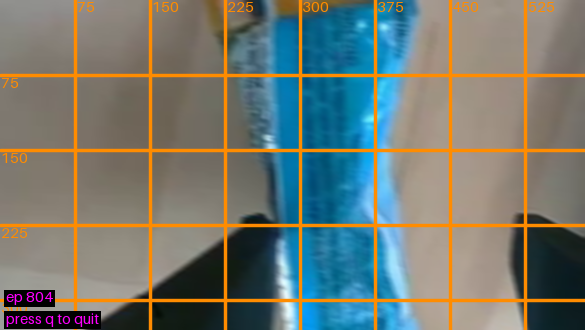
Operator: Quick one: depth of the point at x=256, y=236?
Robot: Approximately 97 mm
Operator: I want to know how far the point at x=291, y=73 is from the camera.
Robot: Approximately 106 mm
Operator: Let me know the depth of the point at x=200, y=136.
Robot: Approximately 132 mm
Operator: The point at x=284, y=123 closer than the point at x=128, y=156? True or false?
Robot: True
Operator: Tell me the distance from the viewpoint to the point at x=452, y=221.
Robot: Approximately 149 mm
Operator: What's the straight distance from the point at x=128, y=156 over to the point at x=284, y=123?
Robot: Approximately 41 mm
